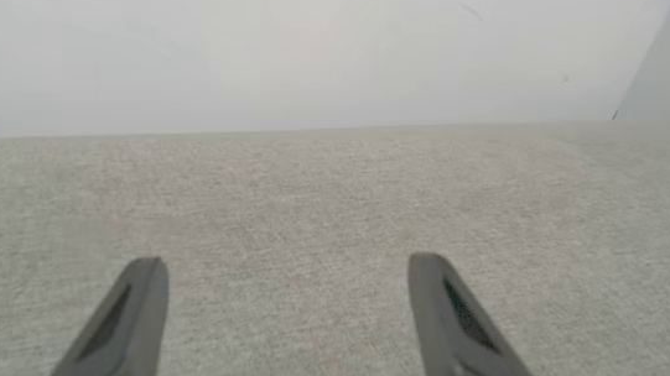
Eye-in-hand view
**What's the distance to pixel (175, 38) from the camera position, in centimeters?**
41.1 cm.

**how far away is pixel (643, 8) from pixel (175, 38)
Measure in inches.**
18.8 in.

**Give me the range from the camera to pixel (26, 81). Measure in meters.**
0.379 m.

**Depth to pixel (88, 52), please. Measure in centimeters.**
38.8 cm.

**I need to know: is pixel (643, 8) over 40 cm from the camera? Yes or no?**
Yes.

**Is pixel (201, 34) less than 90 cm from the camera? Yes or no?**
Yes.

